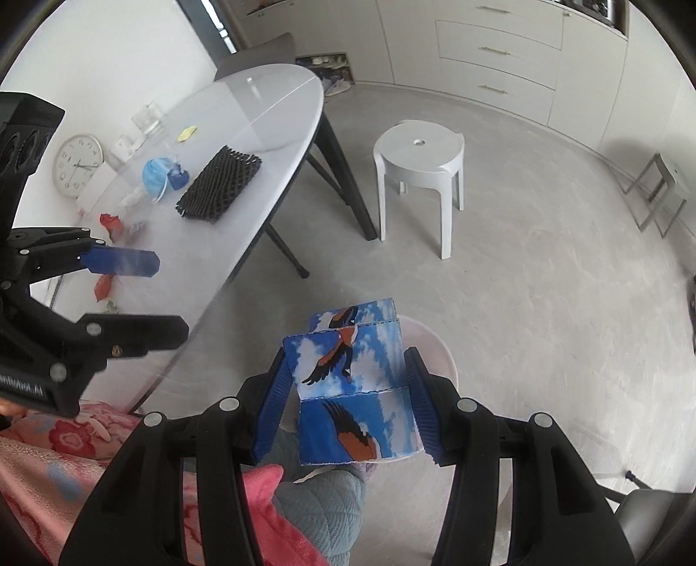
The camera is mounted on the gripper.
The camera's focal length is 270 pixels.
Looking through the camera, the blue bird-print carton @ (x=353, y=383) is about 107 millimetres away.
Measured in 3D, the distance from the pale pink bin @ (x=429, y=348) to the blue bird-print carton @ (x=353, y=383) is 376 millimetres.
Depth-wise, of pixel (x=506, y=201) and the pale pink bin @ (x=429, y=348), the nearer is the pale pink bin @ (x=429, y=348).
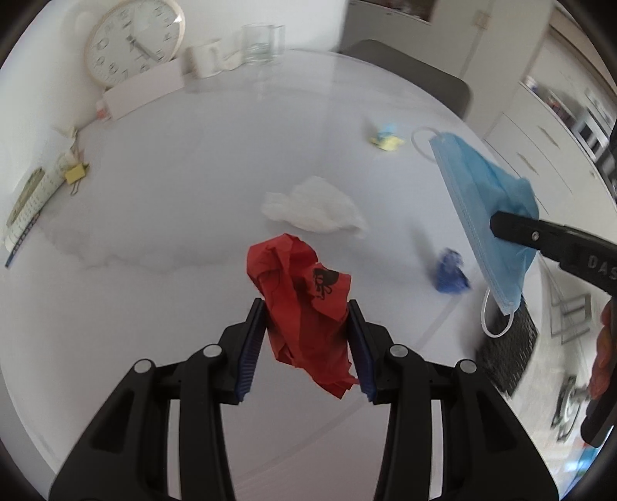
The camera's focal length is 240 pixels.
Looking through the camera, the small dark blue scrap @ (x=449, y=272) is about 231 millimetres away.
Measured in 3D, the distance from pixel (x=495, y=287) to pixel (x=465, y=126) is 571 millimetres.
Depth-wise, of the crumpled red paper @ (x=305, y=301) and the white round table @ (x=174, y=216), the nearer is the crumpled red paper.
